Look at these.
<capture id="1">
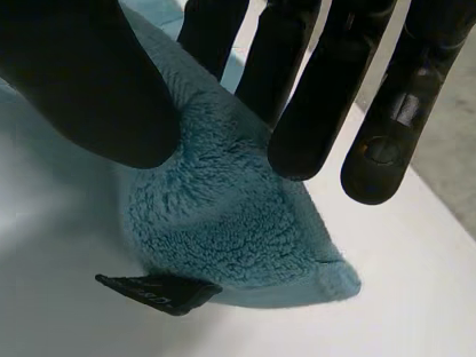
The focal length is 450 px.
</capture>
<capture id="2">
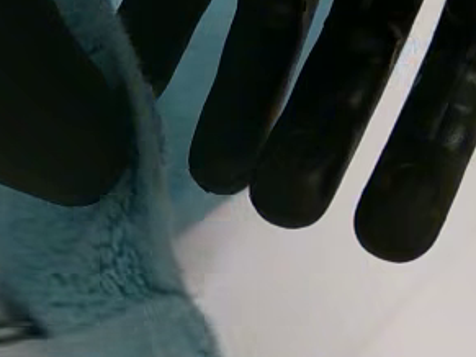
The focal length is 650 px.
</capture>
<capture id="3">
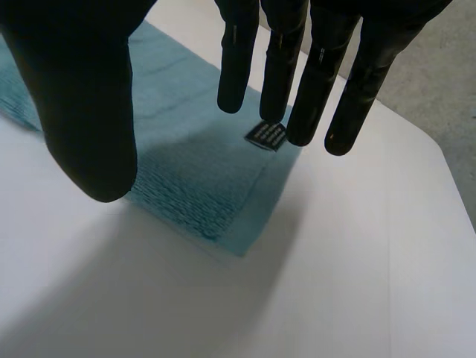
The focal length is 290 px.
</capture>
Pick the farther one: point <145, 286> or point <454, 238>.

point <454, 238>

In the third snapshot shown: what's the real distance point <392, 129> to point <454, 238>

around 23.3 cm

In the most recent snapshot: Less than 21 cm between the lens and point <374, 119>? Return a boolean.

false

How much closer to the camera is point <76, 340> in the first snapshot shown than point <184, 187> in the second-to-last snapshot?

8.1 cm

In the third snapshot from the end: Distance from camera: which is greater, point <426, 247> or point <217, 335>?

point <426, 247>

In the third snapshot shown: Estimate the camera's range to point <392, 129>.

around 48.1 cm

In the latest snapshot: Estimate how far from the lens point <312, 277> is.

around 18.0 cm

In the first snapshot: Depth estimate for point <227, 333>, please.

around 24.8 cm

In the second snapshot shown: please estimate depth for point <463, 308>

around 39.1 cm

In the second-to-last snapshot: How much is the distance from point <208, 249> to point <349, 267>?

around 9.0 cm

